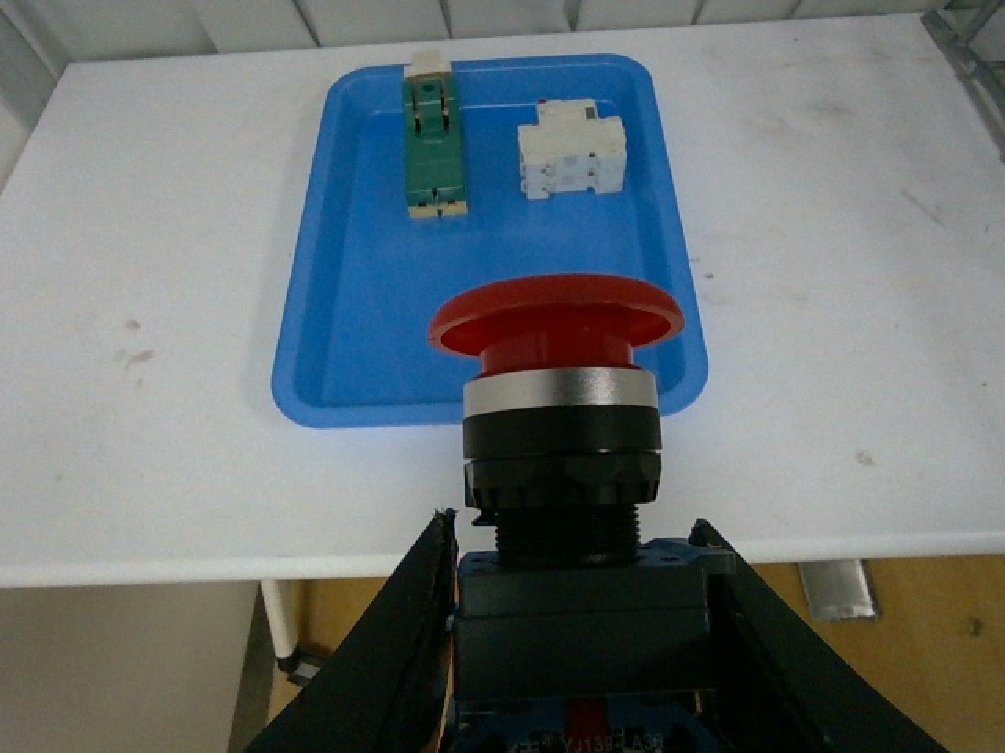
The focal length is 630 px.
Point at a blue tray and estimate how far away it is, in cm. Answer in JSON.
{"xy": [393, 330], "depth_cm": 43.0}
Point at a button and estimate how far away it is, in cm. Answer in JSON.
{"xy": [558, 394], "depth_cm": 8.1}
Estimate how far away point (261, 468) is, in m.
0.391
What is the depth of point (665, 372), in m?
0.391
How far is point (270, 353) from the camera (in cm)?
43.1
